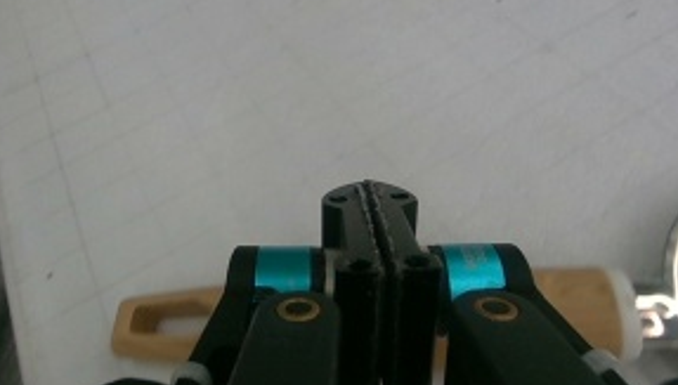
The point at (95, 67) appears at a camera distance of 0.214 m.
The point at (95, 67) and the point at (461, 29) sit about 0.150 m from each other.
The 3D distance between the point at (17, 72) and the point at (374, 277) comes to 0.218 m.
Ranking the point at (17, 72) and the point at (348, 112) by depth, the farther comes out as the point at (17, 72).
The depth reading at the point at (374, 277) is 0.074 m.
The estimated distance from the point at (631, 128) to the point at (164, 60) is 0.170 m.
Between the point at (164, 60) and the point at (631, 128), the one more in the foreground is the point at (631, 128).
